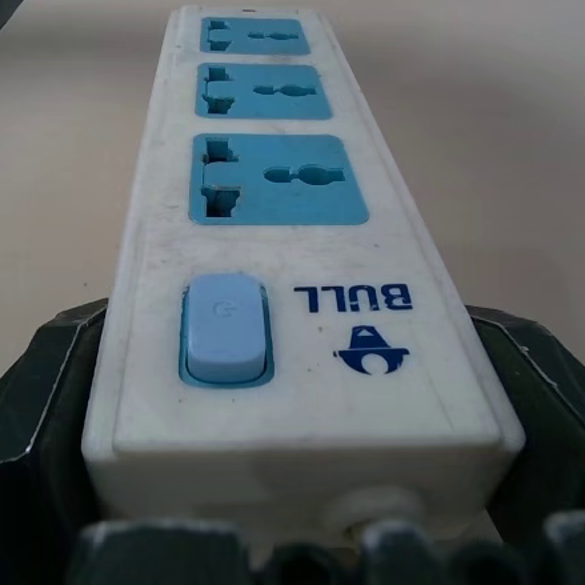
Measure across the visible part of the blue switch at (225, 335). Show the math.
Physical size ≈ 1.6 cm
Opposite edges: (225, 273), (225, 387)
Apparent size = 387 - 273 = 114 px
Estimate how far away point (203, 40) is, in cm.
14.9
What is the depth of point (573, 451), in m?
0.058
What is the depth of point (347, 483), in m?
0.063
